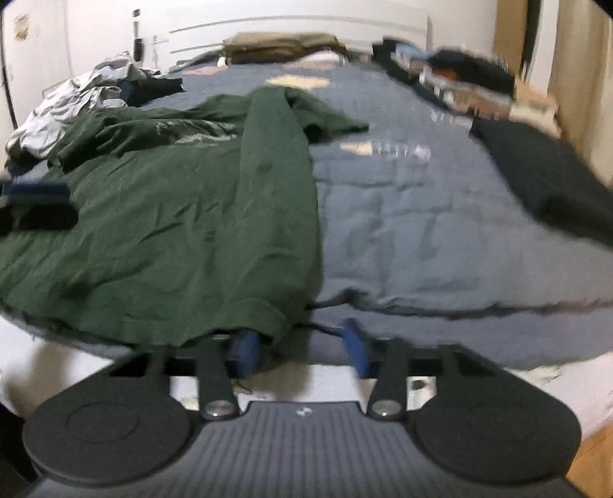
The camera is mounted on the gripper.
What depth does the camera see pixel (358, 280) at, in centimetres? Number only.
20.8
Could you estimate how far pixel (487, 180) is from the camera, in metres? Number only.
0.331
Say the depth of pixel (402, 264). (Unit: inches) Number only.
8.6
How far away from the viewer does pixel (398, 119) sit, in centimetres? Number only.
50.9
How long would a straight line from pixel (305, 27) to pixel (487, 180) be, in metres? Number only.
1.666
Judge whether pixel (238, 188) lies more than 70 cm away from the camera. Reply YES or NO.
NO
